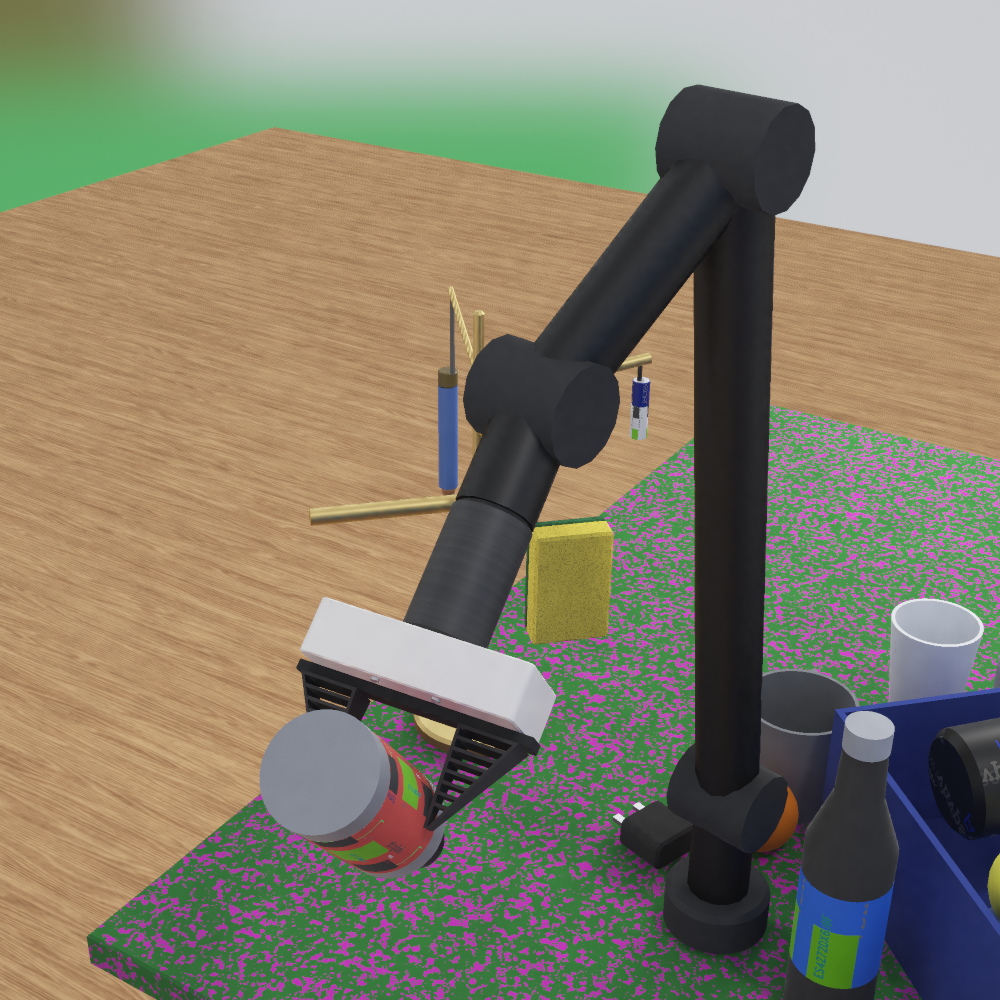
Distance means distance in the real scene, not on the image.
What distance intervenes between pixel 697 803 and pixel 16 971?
1588mm

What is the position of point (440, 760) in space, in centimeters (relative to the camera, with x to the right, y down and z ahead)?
(-5.0, 22.0, 126.9)

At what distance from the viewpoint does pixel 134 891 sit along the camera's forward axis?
7.952 ft

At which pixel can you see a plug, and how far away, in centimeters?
[655, 834], 114.9 centimeters

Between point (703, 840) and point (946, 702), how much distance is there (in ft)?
0.780

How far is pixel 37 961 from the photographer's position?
2.286 m

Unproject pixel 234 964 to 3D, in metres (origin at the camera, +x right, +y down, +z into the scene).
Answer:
(-0.187, 0.327, 1.060)

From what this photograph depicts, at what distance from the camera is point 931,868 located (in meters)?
1.006

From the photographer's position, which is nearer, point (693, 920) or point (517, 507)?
point (517, 507)

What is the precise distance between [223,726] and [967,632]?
1.817m

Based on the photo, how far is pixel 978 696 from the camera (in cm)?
115.6

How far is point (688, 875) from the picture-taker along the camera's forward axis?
3.557 ft

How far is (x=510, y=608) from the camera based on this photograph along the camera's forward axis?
1.486 meters

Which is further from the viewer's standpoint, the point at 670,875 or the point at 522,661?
the point at 670,875

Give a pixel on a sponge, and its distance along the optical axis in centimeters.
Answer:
(568, 580), 104.6 centimeters

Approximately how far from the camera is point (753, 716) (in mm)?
989

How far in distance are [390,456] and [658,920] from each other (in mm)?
2806

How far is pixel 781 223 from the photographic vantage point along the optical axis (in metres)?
5.657

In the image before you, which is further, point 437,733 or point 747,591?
point 437,733
